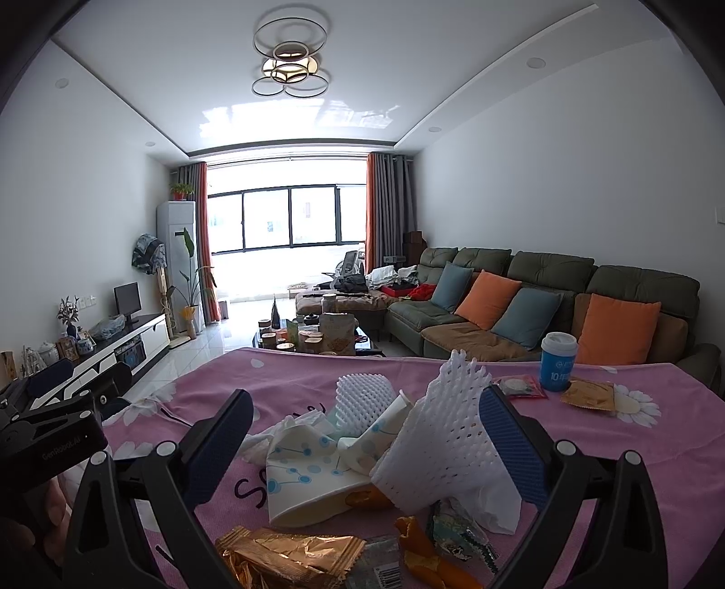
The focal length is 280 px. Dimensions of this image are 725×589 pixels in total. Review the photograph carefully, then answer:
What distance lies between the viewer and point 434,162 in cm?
302.8

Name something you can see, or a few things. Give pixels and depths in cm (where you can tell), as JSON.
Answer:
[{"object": "gold wrapper", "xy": [290, 560]}, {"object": "cluttered coffee table", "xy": [317, 340], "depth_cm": 112.1}, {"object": "sofa", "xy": [553, 270], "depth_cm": 149.3}, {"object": "pink flowered cloth", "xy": [317, 376], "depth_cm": 40.1}]

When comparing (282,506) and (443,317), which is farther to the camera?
(443,317)

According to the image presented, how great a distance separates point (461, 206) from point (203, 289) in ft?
10.615

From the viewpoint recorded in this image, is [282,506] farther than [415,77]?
No

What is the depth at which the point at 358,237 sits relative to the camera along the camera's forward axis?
3904mm

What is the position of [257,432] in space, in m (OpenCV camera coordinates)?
(-0.119, 0.129, 0.268)

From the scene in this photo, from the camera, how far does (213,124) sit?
2073 millimetres

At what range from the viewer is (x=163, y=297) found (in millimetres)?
2522

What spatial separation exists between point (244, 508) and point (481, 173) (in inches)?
112.89

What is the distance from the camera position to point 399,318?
2.201m

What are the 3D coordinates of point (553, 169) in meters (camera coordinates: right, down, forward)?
(1.367, -1.055, 1.489)

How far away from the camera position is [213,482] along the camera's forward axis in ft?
0.214

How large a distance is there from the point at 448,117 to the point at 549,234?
1698mm

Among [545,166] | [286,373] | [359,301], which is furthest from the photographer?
[359,301]

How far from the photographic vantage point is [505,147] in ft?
6.215

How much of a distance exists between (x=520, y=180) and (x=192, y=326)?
3.601 metres

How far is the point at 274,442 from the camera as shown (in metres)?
0.192
